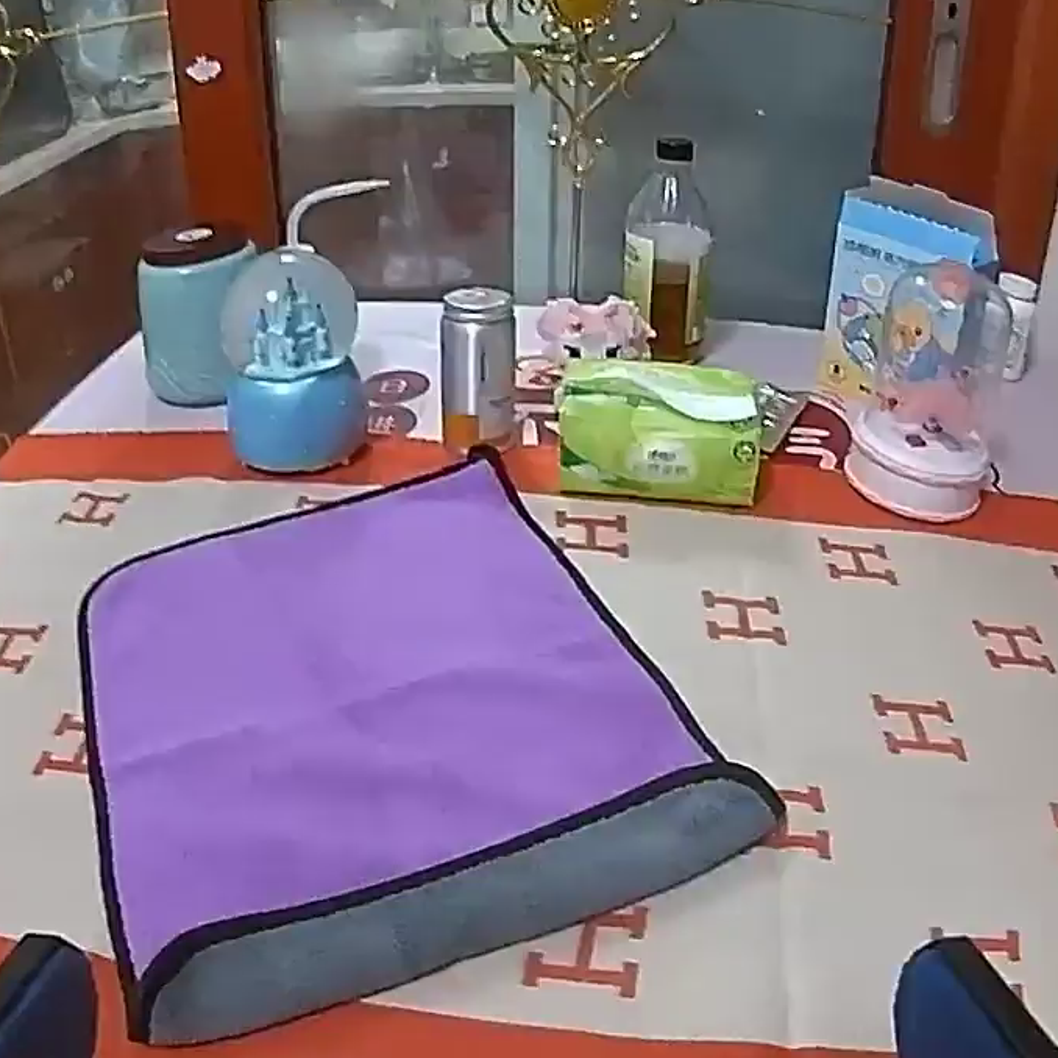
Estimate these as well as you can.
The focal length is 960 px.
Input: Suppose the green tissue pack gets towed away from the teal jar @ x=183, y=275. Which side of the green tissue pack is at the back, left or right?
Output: left
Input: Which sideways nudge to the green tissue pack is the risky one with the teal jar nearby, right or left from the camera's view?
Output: left
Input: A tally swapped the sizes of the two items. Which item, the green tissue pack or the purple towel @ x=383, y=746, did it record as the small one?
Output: the purple towel
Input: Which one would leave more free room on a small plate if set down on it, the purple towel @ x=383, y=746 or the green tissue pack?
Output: the green tissue pack
